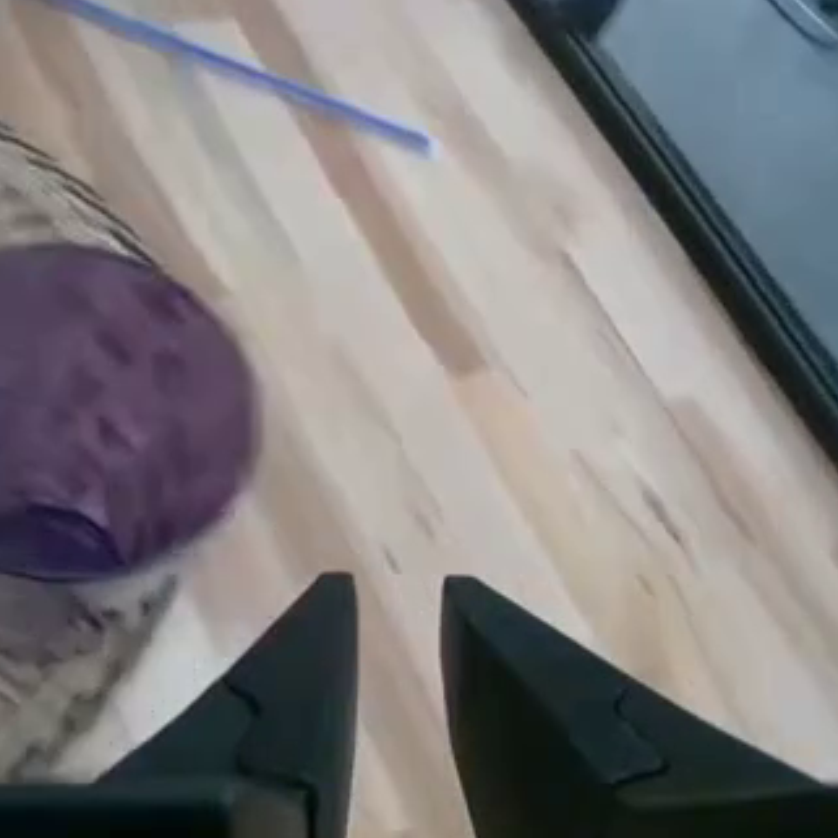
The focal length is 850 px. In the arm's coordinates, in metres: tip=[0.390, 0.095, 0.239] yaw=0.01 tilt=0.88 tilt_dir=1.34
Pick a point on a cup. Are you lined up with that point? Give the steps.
Cup: at (63, 405)
Where the gripper would land if lowered vertically: (161, 805)
Gap right in the picture ≈ -0.050 m
Gap up in the picture ≈ 0.073 m
Picture right, in the arm's axes = (cos(yaw), sin(yaw)) = (cos(0.01), sin(0.01)) = (1.000, 0.010)
Picture up, in the arm's axes = (-sin(yaw), cos(yaw)) = (-0.010, 1.000)
Move = gap right × picture right + gap up × picture up = -0.050 × (1.000, 0.010) + 0.073 × (-0.010, 1.000) = (-0.051, 0.072) m
Goal = tip + move = (0.390, 0.095) + (-0.051, 0.072) = (0.339, 0.167) m
Distance to move = √((-0.051)² + 0.072²) = 0.088 m
Lined up (within 0.02 m)? 0.088 ≥ 0.02, so no
